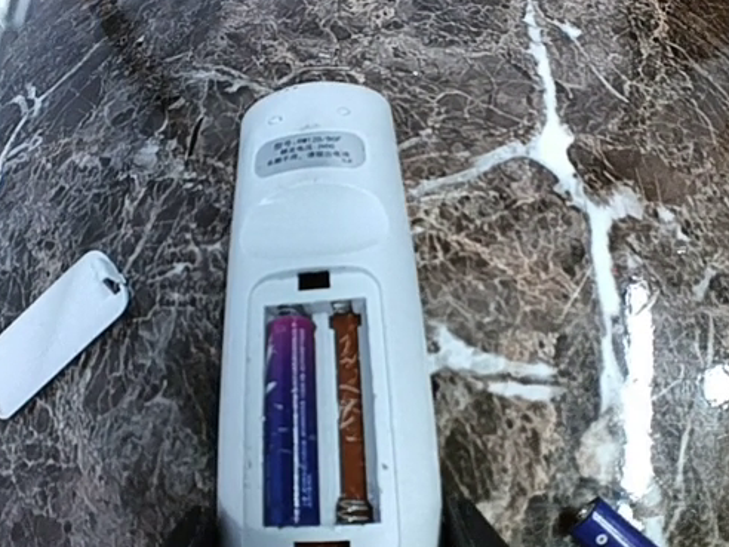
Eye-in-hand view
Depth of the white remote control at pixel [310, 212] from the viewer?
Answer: Depth: 11.4 centimeters.
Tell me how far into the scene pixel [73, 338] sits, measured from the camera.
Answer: It's about 13.1 centimeters away.
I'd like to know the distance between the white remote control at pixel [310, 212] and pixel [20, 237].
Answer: Best guess: 12.3 centimeters.
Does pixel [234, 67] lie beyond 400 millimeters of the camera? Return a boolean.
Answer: False
